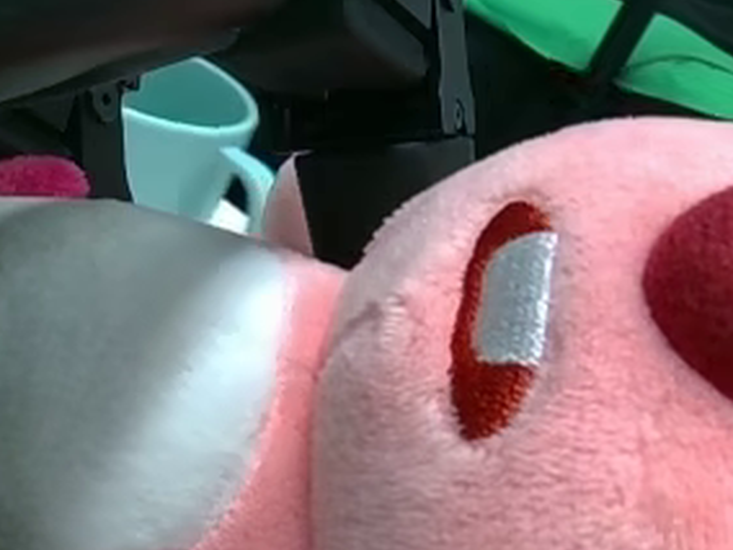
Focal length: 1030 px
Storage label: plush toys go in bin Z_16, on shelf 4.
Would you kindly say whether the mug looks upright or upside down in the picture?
The mug looks upright, with its rim at the top.
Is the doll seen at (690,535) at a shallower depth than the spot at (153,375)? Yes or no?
Yes.
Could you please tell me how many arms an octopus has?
An octopus has eight arms.
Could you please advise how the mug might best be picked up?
Gently, by its handle.
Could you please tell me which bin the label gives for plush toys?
The label says plush toys go in bin Z_16.
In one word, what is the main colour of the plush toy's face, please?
Pink
